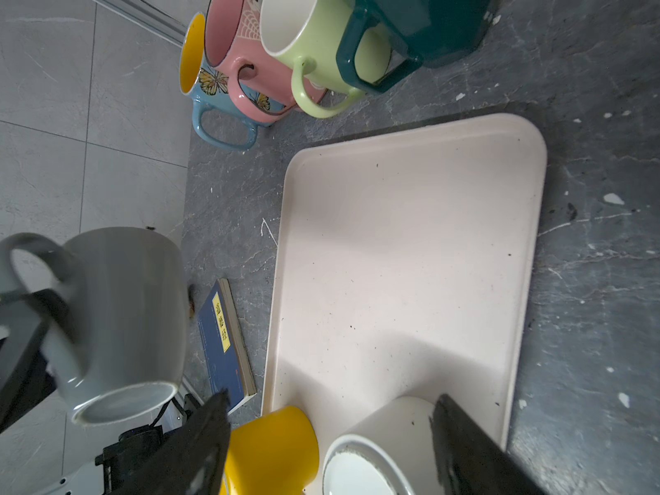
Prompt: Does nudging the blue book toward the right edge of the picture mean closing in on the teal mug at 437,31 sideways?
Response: yes

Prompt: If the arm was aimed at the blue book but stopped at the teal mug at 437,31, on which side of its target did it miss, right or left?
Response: right

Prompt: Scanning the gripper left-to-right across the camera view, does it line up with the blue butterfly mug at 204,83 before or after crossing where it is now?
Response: before

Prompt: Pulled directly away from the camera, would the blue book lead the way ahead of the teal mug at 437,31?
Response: yes

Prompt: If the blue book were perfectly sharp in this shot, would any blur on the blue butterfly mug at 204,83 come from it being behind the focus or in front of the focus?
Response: in front of the focus

